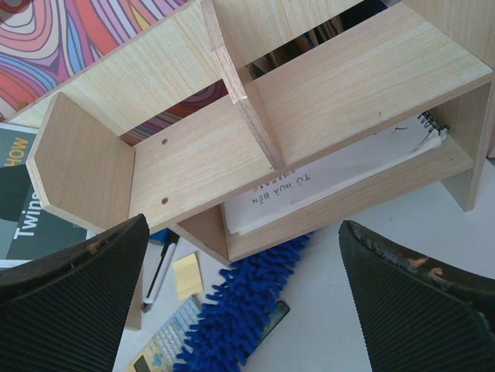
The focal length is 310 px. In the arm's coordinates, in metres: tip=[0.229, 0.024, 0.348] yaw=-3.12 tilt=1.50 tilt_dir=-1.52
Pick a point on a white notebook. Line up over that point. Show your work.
White notebook: at (396, 145)
Going straight down, the gripper lands at: (304, 285)
Offset right in the image: about 0.102 m
Offset up in the image: about 0.183 m
Image right, in the arm's axes = (cos(yaw), sin(yaw)) = (cos(-3.12), sin(-3.12)) = (-1.000, -0.022)
Image up, in the arm's axes = (-sin(yaw), cos(yaw)) = (0.022, -1.000)
Move = offset right * image right + offset up * image up = 0.102 * (-1.000, -0.022) + 0.183 * (0.022, -1.000) = (-0.098, -0.185) m
New position = tip + move = (0.229, 0.024) + (-0.098, -0.185) = (0.131, -0.161) m
Distance to move = sqrt((-0.098)^2 + (-0.185)^2) = 0.209 m
Lined up before moving (within 0.02 m)? 0.209 >= 0.02, so no
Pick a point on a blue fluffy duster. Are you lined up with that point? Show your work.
Blue fluffy duster: at (227, 332)
Going straight down, the gripper lands at: (304, 285)
Offset right in the image: about -0.137 m
Offset up in the image: about 0.000 m
Image right, in the arm's axes = (cos(yaw), sin(yaw)) = (cos(-3.12), sin(-3.12)) = (-1.000, -0.022)
Image up, in the arm's axes = (-sin(yaw), cos(yaw)) = (0.022, -1.000)
Move = offset right * image right + offset up * image up = -0.137 * (-1.000, -0.022) + 0.000 * (0.022, -1.000) = (0.137, 0.003) m
New position = tip + move = (0.229, 0.024) + (0.137, 0.003) = (0.366, 0.027) m
Distance to move = sqrt(0.137^2 + 0.003^2) = 0.137 m
Lined up (within 0.02 m)? 0.137 >= 0.02, so no
